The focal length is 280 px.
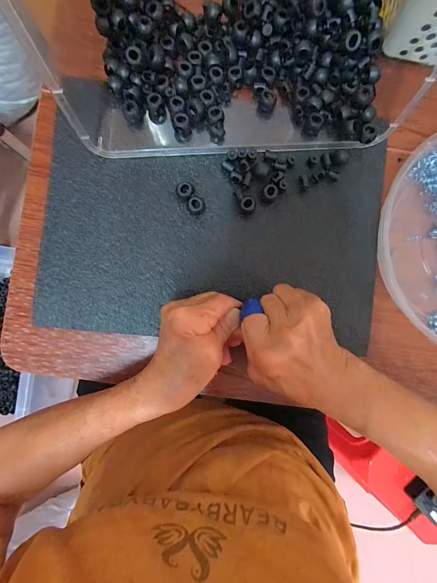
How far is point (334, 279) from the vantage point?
28.6 cm

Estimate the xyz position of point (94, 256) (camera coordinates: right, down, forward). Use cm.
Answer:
(-12.3, -3.5, 27.5)

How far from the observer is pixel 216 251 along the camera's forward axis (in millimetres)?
282

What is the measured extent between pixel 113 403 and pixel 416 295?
32.2cm

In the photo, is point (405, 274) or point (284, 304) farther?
point (405, 274)

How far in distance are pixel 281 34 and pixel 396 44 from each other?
12.1 cm

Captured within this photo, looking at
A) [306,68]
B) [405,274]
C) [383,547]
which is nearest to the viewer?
[306,68]

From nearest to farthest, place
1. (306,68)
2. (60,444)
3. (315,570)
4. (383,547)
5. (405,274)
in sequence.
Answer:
1. (315,570)
2. (60,444)
3. (306,68)
4. (405,274)
5. (383,547)

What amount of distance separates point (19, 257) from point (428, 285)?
43.3cm

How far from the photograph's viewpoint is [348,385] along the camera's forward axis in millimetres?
215

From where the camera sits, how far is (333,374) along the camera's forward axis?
0.216m

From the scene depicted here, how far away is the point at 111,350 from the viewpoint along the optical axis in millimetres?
286

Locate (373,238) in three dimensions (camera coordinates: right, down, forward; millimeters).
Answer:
(161, -55, 287)

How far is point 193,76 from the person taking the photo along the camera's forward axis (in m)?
0.270

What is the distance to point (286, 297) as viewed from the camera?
9.06 inches

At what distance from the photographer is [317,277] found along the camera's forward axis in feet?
0.937

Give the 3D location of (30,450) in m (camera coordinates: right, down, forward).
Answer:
(-0.152, 0.129, 0.224)

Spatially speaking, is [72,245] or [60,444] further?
[72,245]

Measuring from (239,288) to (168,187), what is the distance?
4.91 inches

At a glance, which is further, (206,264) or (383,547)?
(383,547)

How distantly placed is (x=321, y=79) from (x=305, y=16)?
0.052 m

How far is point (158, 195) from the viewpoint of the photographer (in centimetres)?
28.2

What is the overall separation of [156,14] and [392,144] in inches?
10.78
